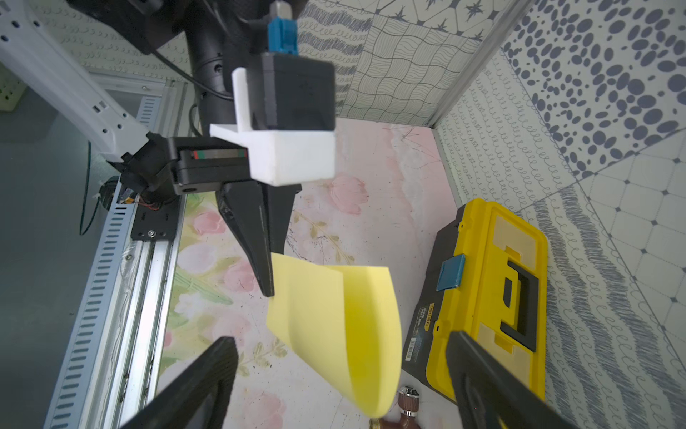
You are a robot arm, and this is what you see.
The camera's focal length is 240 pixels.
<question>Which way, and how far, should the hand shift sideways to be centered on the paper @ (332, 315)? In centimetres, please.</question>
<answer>0.3 centimetres to the left</answer>
